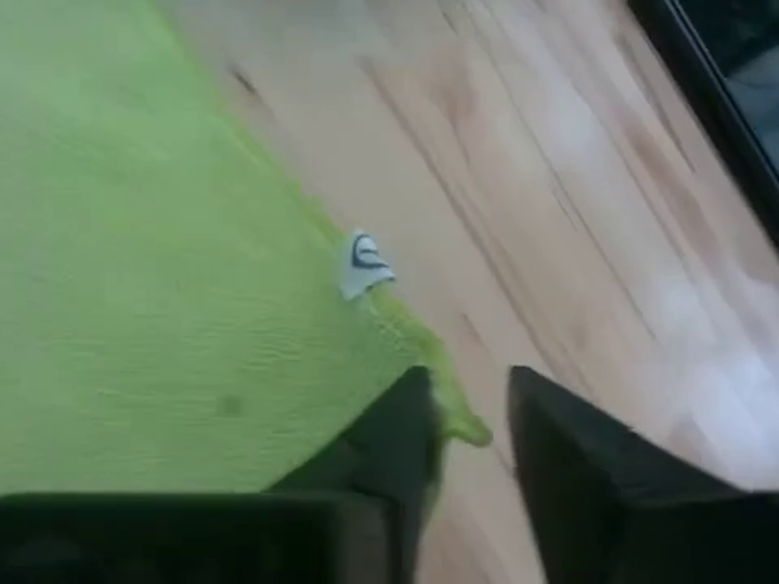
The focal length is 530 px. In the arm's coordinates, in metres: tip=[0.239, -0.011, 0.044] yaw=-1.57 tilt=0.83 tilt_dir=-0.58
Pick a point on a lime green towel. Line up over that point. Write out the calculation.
Lime green towel: at (140, 354)
Where the gripper would land: (342, 408)
Gap right in the image: about -0.058 m
Gap up in the image: about 0.011 m
Image right, in the arm's axes = (cos(yaw), sin(yaw)) = (cos(-1.57), sin(-1.57)) = (0.001, -1.000)
Image up, in the arm's axes = (-sin(yaw), cos(yaw)) = (1.000, 0.001)
Move = gap right * image right + gap up * image up = -0.058 * (0.001, -1.000) + 0.011 * (1.000, 0.001) = (0.011, 0.058) m
New position = tip + move = (0.239, -0.011) + (0.011, 0.058) = (0.250, 0.047) m
Length of the move = sqrt(0.011^2 + 0.058^2) = 0.059 m
Already lined up (within 0.02 m)? 0.059 >= 0.02, so no
